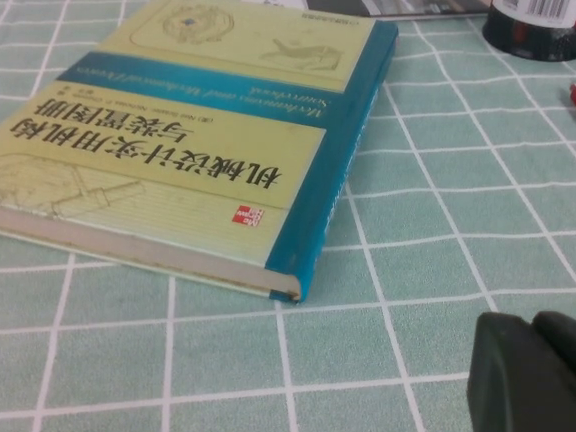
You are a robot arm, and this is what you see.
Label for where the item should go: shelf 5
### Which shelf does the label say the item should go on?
Shelf 5.

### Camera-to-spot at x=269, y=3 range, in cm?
Around 53.8 cm.

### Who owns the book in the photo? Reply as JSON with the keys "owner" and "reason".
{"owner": null, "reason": "The photo can't show who owns the book."}

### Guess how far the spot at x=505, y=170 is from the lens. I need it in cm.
Looks like 36.1 cm.

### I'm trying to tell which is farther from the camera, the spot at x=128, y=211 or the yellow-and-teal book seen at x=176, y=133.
The yellow-and-teal book seen at x=176, y=133 is further.

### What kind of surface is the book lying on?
A tiled surface.

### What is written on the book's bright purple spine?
The spine isn't purple; it's teal.

